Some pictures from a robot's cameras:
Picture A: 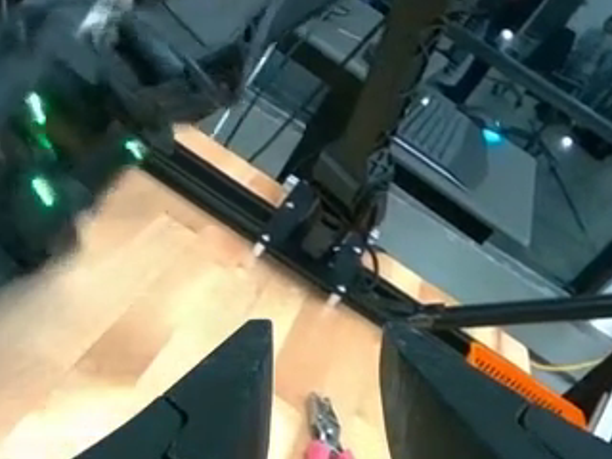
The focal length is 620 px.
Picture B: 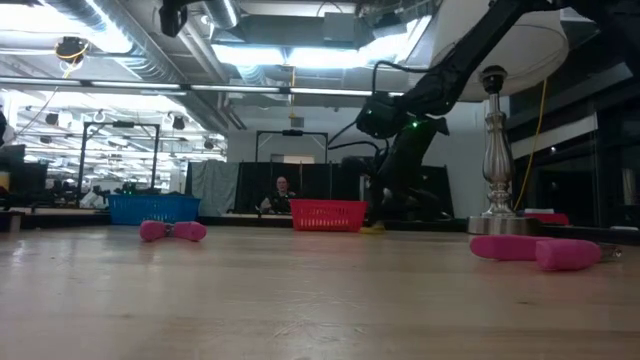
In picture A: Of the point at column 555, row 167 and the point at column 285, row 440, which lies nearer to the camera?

the point at column 285, row 440

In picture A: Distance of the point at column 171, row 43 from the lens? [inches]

15.5 inches

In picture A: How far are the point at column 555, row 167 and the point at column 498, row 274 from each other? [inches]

33.0 inches

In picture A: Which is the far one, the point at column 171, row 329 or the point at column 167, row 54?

the point at column 171, row 329

